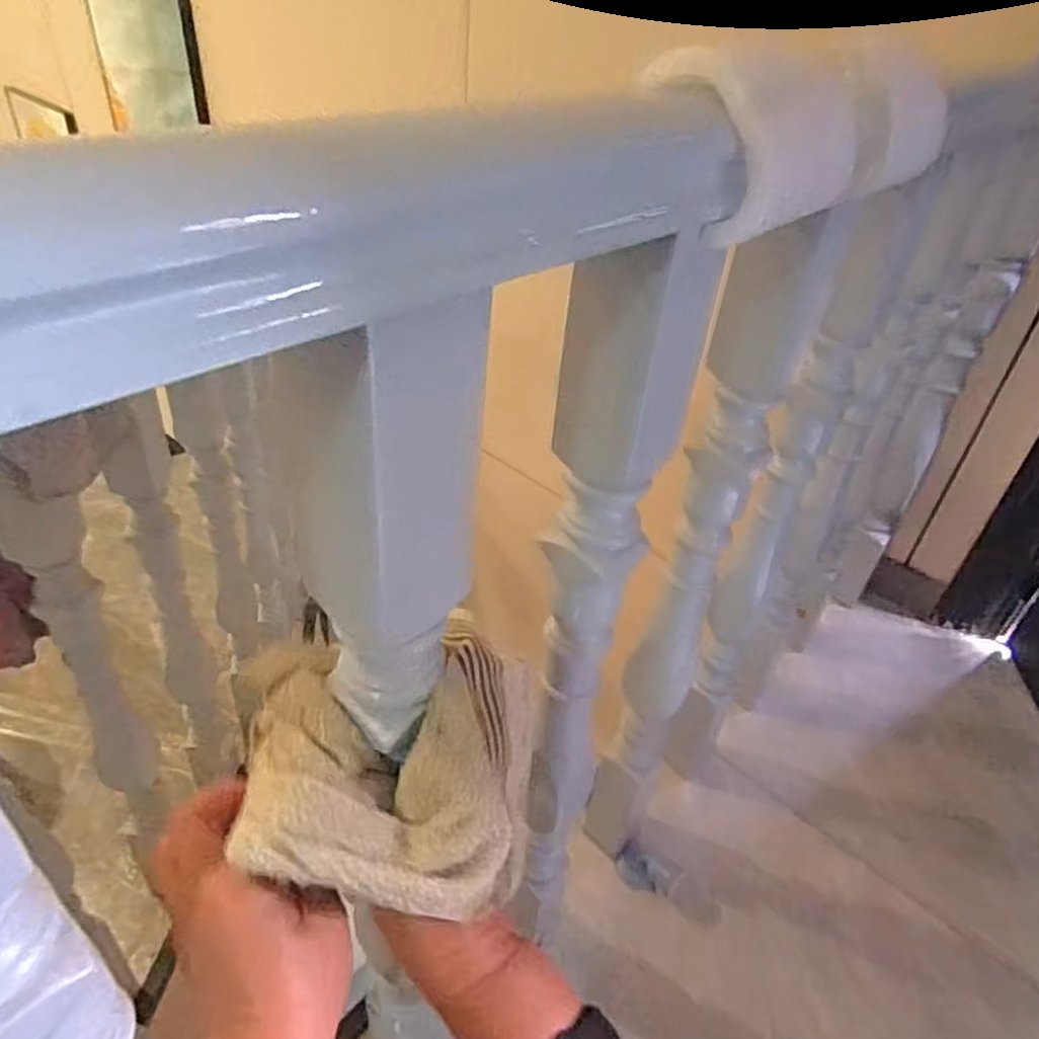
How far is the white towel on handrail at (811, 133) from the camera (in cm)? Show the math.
Opposite edges: (640, 86), (943, 88)
Physical span ≈ 15.7 cm
Span in the image = sqrt((943 - 640)^2 + (88 - 86)^2) = 303 px
Focal length ≈ 720 px
Distance from the camera = focal length * physical span / span in the image = 720 * 15.7 / 303 = 37.3 cm
